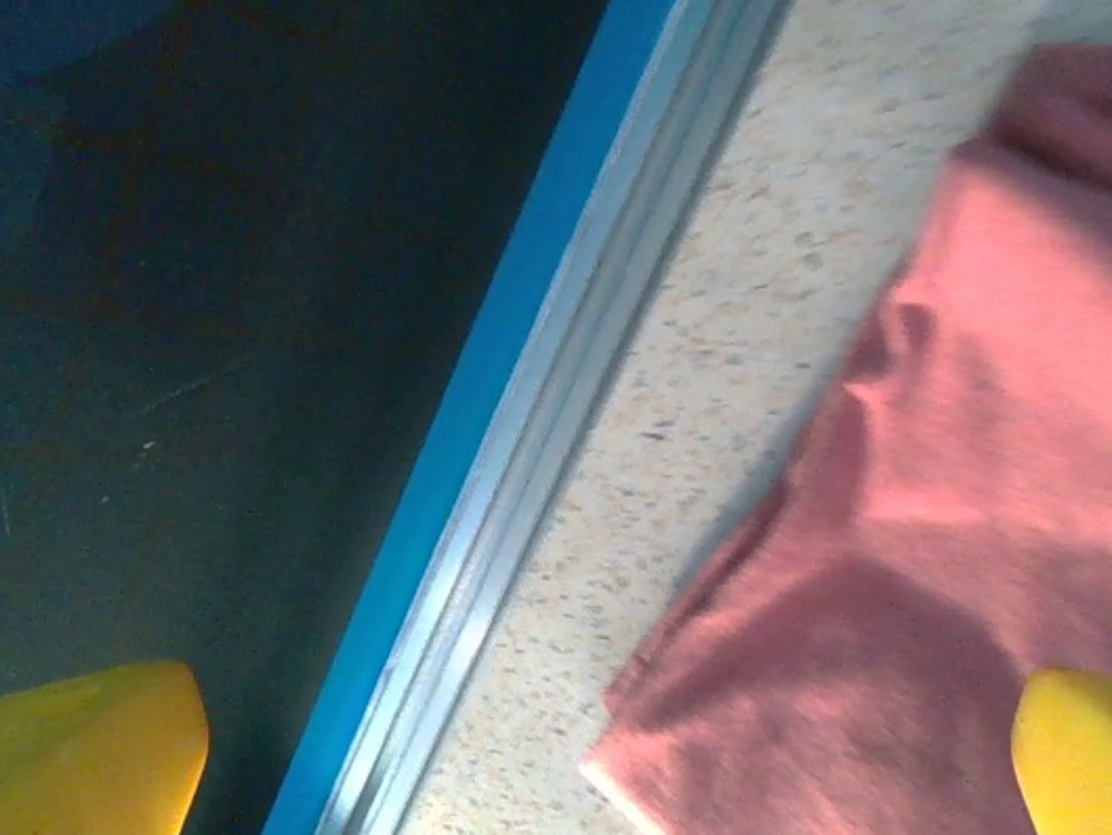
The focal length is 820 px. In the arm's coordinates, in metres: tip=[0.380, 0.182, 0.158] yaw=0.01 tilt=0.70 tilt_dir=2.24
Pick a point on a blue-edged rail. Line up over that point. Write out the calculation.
Blue-edged rail: pixel (530, 455)
Spot straight below the gripper: (846, 575)
Gap right in the picture ≈ -0.107 m
Gap up in the picture ≈ 0.031 m
Picture right, in the arm's axes = (cos(yaw), sin(yaw)) = (cos(0.01), sin(0.01)) = (1.000, 0.010)
Picture up, in the arm's axes = (-sin(yaw), cos(yaw)) = (-0.010, 1.000)
Move = gap right × picture right + gap up × picture up = -0.107 × (1.000, 0.010) + 0.031 × (-0.010, 1.000) = (-0.107, 0.030) m
Goal = tip + move = (0.380, 0.182) + (-0.107, 0.030) = (0.273, 0.212) m
Distance to move = √((-0.107)² + 0.030²) = 0.111 m
Lined up before the move (within 0.02 m)? 0.111 ≥ 0.02, so no
